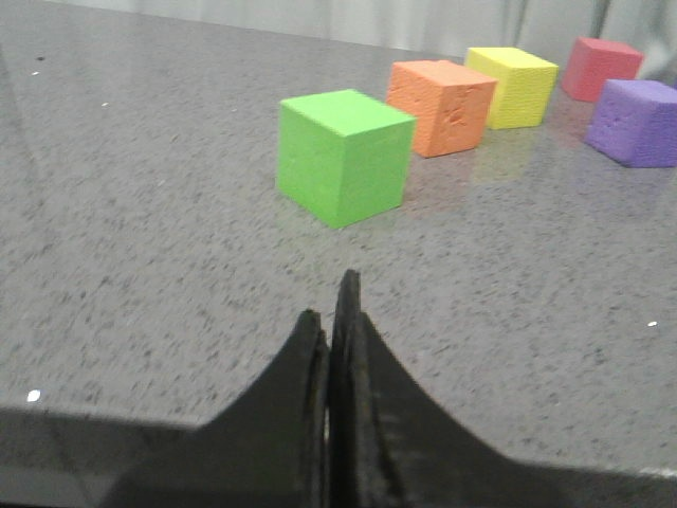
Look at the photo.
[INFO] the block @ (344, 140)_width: 3 in
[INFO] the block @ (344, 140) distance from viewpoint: 11 in
